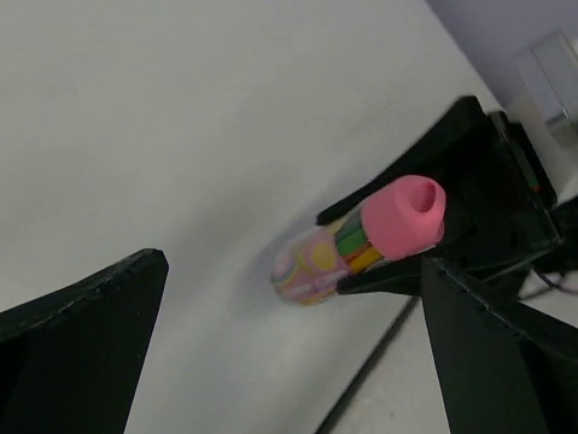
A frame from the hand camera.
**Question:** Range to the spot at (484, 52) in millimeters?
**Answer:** 765 mm

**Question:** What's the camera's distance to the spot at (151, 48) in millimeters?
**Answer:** 473 mm

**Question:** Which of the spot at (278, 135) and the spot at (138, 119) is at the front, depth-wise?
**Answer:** The spot at (138, 119)

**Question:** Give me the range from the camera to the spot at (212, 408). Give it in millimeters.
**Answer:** 408 mm

